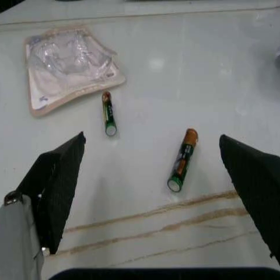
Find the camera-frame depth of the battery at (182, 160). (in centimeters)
Approximately 12.8 centimeters.
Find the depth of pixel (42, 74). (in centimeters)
Approximately 22.6 centimeters.
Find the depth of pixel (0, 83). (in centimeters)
Approximately 22.5 centimeters.
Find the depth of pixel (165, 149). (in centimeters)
Approximately 14.5 centimeters.
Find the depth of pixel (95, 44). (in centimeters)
Approximately 26.8 centimeters.
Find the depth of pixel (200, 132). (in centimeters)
Approximately 15.3 centimeters.
